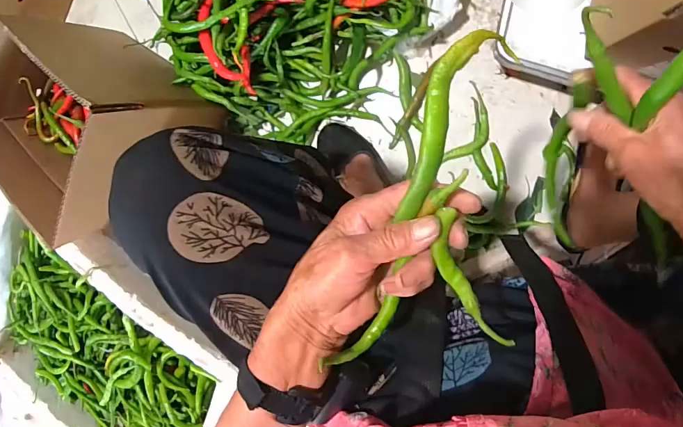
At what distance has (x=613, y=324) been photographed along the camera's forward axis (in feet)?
1.061

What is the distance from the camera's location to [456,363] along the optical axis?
313mm

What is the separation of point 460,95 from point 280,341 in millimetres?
475

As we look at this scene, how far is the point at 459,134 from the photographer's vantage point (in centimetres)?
62.2

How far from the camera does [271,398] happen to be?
293mm

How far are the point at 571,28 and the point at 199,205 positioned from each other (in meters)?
0.495

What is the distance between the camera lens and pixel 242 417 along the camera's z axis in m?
0.302

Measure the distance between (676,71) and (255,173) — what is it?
0.937 feet

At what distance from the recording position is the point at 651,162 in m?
0.199

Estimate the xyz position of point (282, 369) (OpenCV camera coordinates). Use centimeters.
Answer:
(-4.6, 11.1, 29.6)

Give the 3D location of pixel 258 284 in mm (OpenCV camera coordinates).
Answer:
(-62, 50, 309)

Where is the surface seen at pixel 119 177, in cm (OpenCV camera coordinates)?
(-16.7, -3.1, 28.9)

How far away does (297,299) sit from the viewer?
0.283 meters

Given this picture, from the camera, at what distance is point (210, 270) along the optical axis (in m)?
0.288

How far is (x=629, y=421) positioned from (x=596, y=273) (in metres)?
0.172

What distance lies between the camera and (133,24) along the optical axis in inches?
30.11
